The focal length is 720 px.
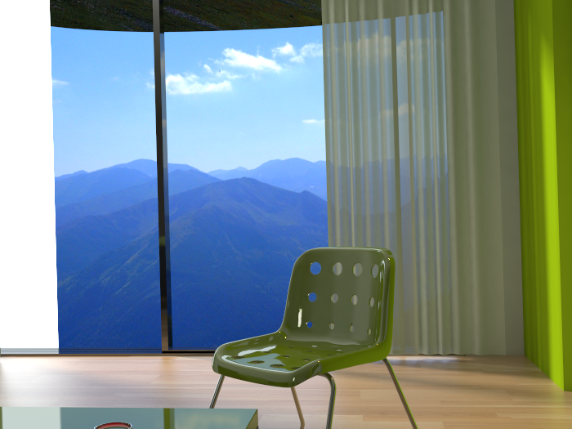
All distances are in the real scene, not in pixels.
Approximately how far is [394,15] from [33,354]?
124 inches

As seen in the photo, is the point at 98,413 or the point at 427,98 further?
the point at 427,98

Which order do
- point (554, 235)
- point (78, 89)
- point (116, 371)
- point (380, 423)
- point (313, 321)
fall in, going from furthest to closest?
point (78, 89)
point (116, 371)
point (554, 235)
point (380, 423)
point (313, 321)

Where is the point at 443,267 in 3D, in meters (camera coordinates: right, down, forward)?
(0.93, 0.31, 4.30)

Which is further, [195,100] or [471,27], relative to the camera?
[195,100]

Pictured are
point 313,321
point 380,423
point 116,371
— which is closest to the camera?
point 313,321

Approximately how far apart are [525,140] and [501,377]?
53.0 inches

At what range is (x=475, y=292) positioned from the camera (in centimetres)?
428

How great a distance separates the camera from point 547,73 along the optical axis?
3.63 m

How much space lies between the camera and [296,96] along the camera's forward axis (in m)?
10.8

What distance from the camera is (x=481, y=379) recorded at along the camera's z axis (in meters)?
3.77

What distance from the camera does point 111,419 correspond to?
6.30ft

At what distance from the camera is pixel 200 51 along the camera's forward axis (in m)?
10.8

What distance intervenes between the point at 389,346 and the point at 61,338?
8800mm

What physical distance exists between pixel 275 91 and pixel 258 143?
2.65 feet

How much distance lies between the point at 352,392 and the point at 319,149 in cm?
740

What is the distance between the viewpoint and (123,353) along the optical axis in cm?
467

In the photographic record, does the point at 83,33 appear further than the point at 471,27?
Yes

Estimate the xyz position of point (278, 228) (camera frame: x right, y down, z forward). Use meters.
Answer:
(-0.12, 0.21, 10.80)

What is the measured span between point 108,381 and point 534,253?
2444 millimetres

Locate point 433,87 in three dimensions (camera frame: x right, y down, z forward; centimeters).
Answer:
(87, -76, 432)

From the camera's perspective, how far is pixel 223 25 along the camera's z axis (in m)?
10.8

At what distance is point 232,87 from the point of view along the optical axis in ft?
35.5
